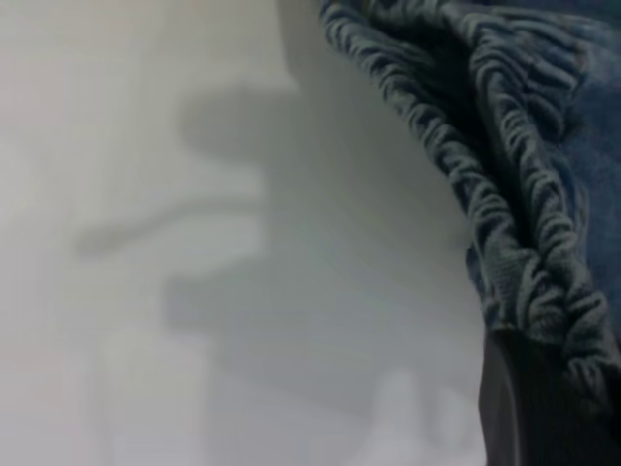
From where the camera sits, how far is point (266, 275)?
9.22 inches

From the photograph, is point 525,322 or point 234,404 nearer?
point 525,322

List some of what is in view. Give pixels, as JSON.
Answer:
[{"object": "waistband", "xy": [505, 194]}]

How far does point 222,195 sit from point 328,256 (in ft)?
0.158

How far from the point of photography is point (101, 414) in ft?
0.752

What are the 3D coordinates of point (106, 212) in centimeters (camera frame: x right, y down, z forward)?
(-8.0, -1.1, 22.7)

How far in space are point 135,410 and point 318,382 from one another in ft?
0.234

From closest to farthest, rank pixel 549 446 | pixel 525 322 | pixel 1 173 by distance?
pixel 549 446 → pixel 525 322 → pixel 1 173

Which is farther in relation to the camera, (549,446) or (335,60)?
(335,60)

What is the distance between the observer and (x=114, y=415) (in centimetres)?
22.9

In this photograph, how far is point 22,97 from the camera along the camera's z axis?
22.3 centimetres

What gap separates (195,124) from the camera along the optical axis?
0.229m

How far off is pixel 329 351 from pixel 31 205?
0.414 feet

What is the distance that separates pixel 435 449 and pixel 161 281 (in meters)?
0.128

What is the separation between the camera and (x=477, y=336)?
24.3cm

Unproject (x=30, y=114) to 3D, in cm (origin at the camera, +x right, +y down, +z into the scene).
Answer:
(-10.6, -4.7, 22.3)

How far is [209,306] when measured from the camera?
0.763ft

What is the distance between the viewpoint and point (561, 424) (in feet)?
0.295
